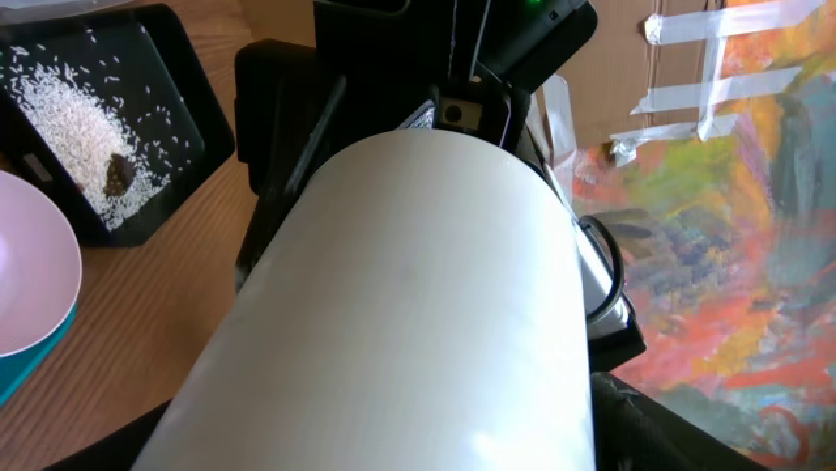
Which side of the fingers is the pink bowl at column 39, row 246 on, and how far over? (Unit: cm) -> left 27.8 centimetres
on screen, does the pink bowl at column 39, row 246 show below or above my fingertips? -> above
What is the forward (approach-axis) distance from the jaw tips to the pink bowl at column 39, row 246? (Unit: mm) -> approximately 202 millimetres
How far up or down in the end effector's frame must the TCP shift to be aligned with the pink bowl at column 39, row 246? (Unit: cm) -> down 7.0 centimetres
